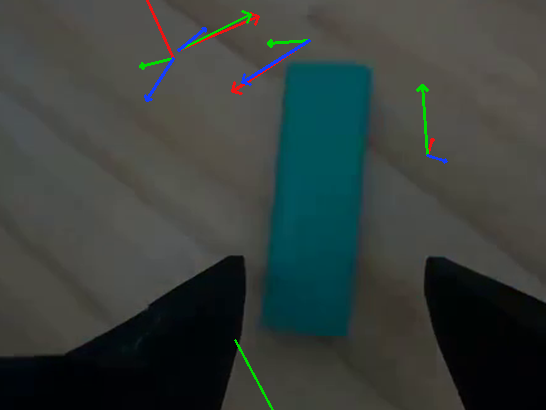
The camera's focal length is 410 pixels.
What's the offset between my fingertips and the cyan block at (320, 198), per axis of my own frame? 0.2 inches to the left, 0.6 inches up, 0.6 inches forward
